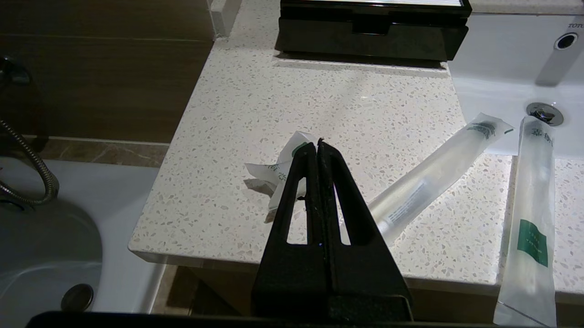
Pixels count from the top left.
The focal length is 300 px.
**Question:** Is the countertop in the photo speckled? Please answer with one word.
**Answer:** Yes

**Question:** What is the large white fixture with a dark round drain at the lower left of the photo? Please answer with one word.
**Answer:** Bathtub

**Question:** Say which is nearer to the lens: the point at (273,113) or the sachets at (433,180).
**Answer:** the sachets at (433,180)

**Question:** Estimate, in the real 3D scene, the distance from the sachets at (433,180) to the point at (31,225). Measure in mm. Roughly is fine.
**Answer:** around 777 mm

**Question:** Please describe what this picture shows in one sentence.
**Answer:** A black gripper is positioned above a pale bathroom counter holding a crumpled white packet and long translucent wrapped packages, with a sink to the right, a bathtub to the left and a black container at the back.

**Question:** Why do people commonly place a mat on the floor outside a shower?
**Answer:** A mat absorbs water and helps to prevent people from slipping.

